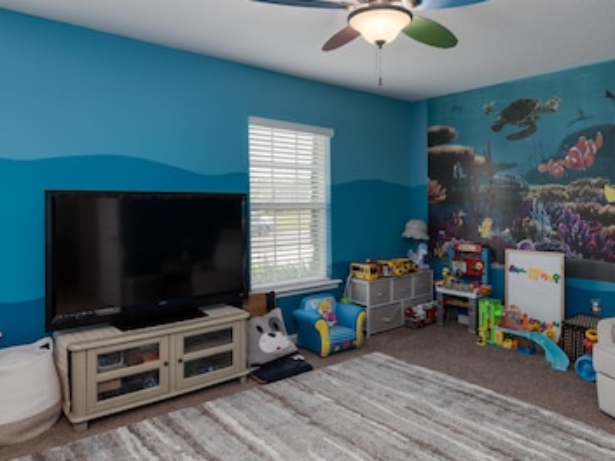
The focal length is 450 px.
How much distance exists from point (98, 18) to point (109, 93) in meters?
0.51

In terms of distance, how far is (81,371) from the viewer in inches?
115

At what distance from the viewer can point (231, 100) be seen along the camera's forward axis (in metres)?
3.95

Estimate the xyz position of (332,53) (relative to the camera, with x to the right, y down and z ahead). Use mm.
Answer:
(225, -1452, 3609)

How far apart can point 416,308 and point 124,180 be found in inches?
119

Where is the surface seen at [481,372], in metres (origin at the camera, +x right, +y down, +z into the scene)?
(1.38, 1.11, 3.50)

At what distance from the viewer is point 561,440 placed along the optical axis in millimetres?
2463

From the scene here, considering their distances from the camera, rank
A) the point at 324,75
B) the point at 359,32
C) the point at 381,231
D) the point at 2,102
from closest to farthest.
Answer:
the point at 359,32, the point at 2,102, the point at 324,75, the point at 381,231

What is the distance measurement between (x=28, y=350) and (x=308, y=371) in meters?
1.87

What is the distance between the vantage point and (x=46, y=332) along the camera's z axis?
319cm

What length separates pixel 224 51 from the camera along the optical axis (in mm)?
3655

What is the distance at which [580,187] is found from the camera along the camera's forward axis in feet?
12.7

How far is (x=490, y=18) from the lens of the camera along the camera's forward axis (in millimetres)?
2793

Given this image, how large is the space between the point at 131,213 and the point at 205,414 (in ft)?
4.62

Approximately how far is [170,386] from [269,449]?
987 millimetres

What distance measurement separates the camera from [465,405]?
2.95m

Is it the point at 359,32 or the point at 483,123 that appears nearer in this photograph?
the point at 359,32

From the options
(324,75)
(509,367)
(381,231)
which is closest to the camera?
(509,367)

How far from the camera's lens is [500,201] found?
450 cm

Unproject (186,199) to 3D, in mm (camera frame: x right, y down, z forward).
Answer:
(-874, -238, 3455)

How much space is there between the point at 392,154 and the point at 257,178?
1795 millimetres

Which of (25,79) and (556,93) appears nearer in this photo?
(25,79)

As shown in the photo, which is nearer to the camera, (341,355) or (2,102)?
(2,102)
